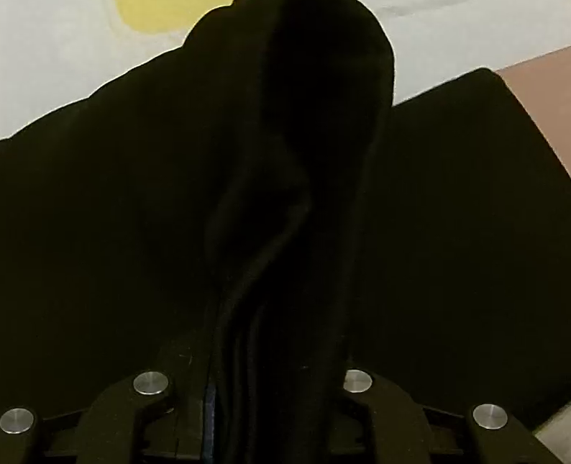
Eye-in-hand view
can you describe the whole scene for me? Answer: a large piece of black fabric fills most of the view, with a raised fold bunched up in the middle. it's lying on a light surface with a yellow patch at the top and a pinkish-tan area on the right. dark gripper fingers with pale round dots show along the bottom.
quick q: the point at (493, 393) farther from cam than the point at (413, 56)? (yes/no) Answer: no
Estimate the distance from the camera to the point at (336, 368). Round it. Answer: It's about 9 cm away.
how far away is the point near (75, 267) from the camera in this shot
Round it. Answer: The point near (75, 267) sits about 14 cm away.
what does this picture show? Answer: a close-up of black cloth bunched up between dark gripper fingers, over a pale surface with patches of color.
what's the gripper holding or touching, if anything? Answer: a fold of black fabric
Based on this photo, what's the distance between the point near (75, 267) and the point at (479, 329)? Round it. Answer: Roughly 15 cm.
